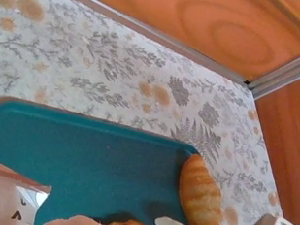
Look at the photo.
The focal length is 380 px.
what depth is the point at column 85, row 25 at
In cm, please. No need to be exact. 60 cm.
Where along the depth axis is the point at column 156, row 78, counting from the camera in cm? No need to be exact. 69 cm.
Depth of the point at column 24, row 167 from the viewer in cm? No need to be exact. 42 cm.
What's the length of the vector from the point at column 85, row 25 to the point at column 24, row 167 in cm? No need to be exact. 27 cm.
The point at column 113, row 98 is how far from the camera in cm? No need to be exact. 58 cm.
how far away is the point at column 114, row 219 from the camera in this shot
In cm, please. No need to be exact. 48 cm.
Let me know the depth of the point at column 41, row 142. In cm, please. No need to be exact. 45 cm.
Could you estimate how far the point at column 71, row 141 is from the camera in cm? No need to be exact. 48 cm.
